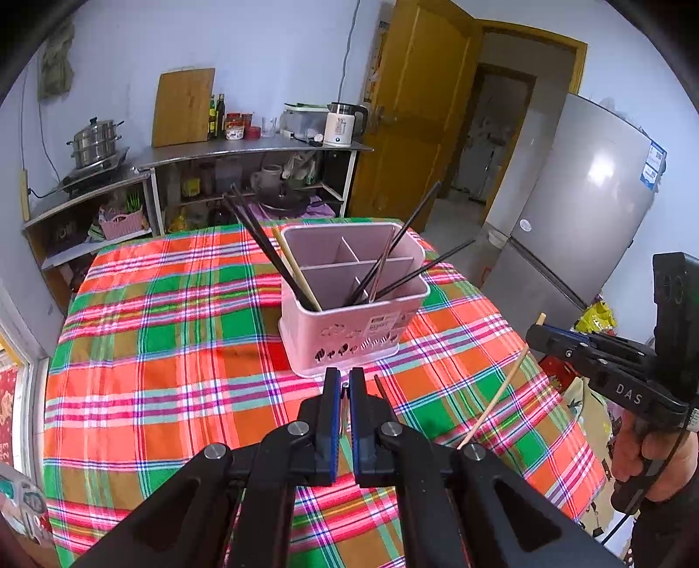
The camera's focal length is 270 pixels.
For this image, determine the depth of the white kettle near 341,122. I need it in cm.
Answer: ~111.1 centimetres.
For this image, determine the depth of the metal shelf near 261,148. I need it in cm.
Answer: ~103.2 centimetres.
For this image, determine the depth of the plaid tablecloth near 174,349. I need it in cm.
Answer: ~28.3 centimetres.
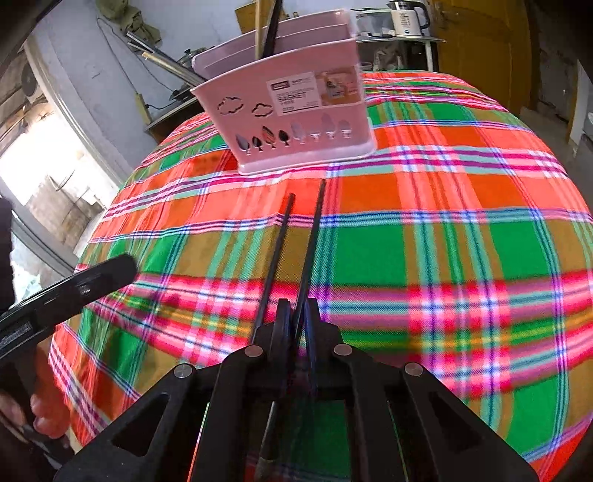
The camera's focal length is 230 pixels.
For this image, determine the depth of the pink utensil basket near 297,122. I need it in cm.
Answer: ~17.7 centimetres.
For this image, determine the depth of the plaid tablecloth near 445,241. I need it in cm.
Answer: ~12.0 centimetres.
For this image, determine the depth of the spot at 145,188. I need it in cm.
Answer: ~31.6 centimetres.
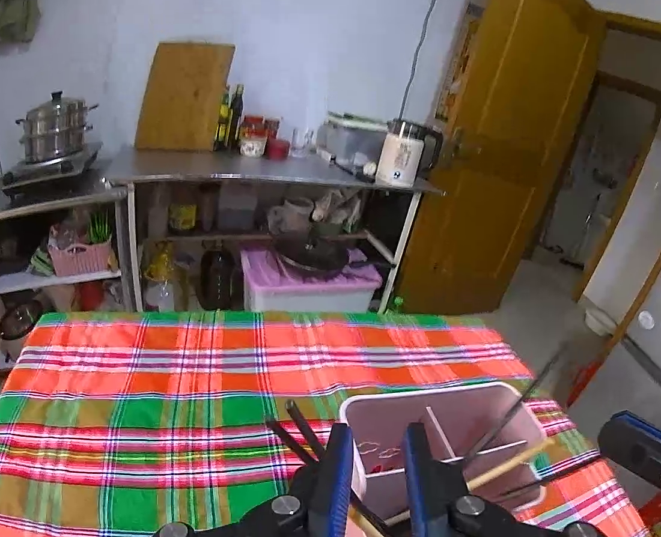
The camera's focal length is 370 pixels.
For this image, determine the depth of the pale pink utensil holder near 496,399. I need it in cm.
Answer: ~26.3 centimetres.
For this image, determine the depth of the wooden door near 505,158. I need it in cm.
Answer: ~154.6 centimetres.
For this image, determine the depth of the plaid tablecloth near 144,429. I need it in cm.
Answer: ~30.7 centimetres.
